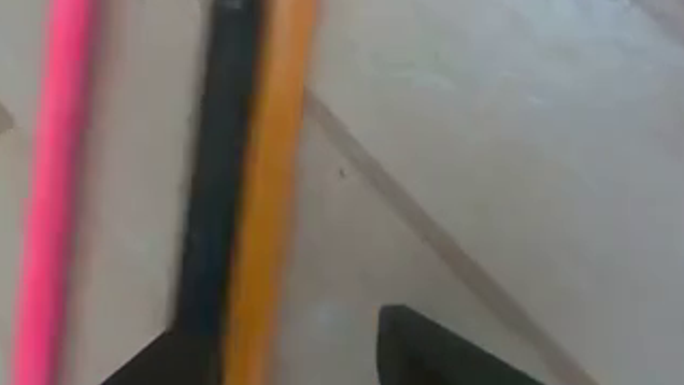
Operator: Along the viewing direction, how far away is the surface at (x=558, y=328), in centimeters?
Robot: 11.5 cm
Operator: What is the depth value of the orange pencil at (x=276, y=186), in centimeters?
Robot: 11.8 cm
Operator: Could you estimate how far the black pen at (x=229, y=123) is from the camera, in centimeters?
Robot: 11.9 cm
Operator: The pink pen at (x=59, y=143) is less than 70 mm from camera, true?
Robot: no
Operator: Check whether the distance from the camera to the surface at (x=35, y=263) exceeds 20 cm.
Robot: no
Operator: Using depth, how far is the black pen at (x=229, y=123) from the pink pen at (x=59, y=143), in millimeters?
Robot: 34 mm
